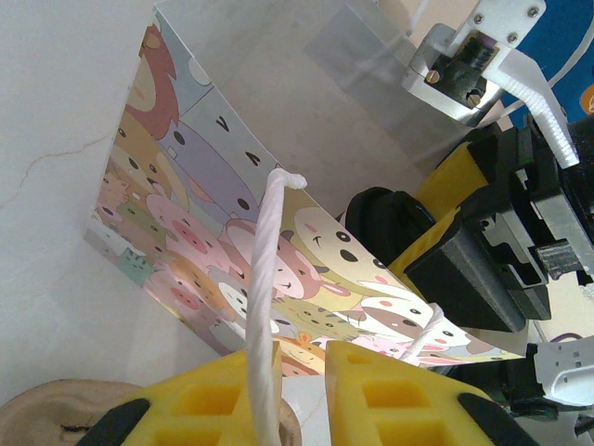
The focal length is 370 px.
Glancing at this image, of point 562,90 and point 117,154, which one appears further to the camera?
point 562,90

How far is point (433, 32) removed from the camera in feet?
0.48

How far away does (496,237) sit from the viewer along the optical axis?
150 millimetres

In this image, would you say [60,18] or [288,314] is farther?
[60,18]

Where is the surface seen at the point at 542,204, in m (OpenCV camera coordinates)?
(0.092, -0.007, 0.136)

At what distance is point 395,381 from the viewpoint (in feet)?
0.23

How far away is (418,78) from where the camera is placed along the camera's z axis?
0.16m

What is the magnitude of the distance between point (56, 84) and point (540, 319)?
1.401 feet

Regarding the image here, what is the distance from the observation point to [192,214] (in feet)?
0.62

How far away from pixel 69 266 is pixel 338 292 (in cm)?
25.3

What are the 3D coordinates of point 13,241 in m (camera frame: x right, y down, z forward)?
(-0.227, 0.015, 0.289)

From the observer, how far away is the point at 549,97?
0.14 m

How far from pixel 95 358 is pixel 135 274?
0.238ft

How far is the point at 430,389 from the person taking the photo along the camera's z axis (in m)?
0.07

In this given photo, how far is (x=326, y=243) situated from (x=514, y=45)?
0.10 meters

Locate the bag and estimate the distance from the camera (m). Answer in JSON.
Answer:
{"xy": [232, 232], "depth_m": 0.182}

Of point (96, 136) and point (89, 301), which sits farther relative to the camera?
point (96, 136)

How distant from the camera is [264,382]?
2.63 inches
